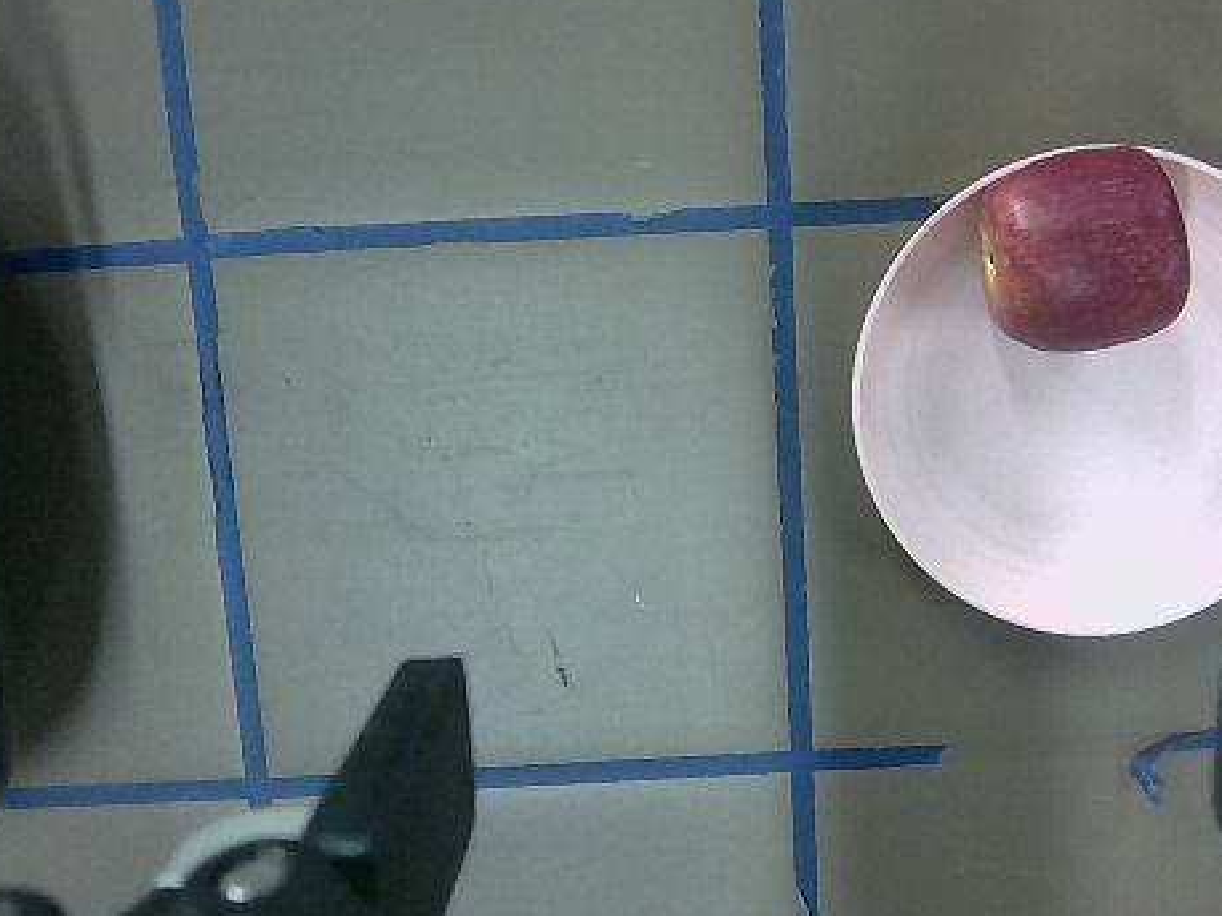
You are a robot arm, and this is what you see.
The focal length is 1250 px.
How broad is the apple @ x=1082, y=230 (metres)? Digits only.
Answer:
0.070
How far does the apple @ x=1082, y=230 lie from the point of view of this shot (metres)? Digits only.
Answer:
0.437
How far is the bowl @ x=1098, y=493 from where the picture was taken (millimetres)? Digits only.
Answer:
525
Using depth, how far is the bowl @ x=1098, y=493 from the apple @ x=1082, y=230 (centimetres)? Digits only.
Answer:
13.7
